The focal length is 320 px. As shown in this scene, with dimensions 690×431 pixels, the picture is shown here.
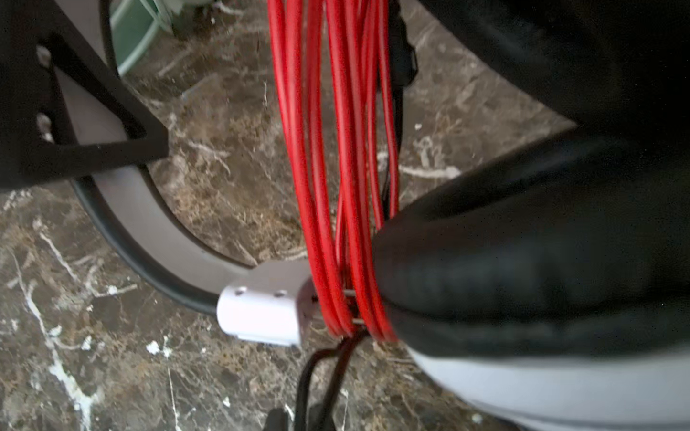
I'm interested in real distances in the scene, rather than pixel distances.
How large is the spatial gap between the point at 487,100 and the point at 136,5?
0.989 feet

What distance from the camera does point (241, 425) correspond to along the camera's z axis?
0.545ft

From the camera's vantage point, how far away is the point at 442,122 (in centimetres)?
21.6

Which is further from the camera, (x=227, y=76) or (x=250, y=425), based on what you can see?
(x=227, y=76)

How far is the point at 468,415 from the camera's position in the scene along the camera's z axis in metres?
0.150

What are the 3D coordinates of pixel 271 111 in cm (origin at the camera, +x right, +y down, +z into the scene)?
(-6.0, -7.7, 25.6)

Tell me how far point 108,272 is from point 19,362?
9.9 centimetres

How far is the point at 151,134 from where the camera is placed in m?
0.138

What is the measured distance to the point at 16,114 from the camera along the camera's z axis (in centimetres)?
8.2

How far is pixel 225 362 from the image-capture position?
0.182 meters

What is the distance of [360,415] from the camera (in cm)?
15.8

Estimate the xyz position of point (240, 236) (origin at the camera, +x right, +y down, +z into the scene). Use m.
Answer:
(-0.073, 0.014, 0.216)

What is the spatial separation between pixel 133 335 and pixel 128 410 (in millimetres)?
45

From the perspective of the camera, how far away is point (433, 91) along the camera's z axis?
227mm

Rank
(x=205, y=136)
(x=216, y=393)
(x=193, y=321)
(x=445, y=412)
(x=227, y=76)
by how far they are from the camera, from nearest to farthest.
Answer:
(x=445, y=412) < (x=216, y=393) < (x=193, y=321) < (x=205, y=136) < (x=227, y=76)

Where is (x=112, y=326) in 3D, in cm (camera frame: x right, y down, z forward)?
(-17.1, 7.6, 20.9)

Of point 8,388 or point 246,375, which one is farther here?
point 8,388

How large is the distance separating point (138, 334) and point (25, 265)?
164mm

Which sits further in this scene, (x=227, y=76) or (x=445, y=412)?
(x=227, y=76)

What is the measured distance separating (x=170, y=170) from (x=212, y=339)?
143 millimetres

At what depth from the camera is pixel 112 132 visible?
4.89 inches

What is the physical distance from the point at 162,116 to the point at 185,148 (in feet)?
0.183

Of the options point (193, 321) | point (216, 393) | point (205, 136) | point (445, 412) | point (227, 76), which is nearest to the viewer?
point (445, 412)
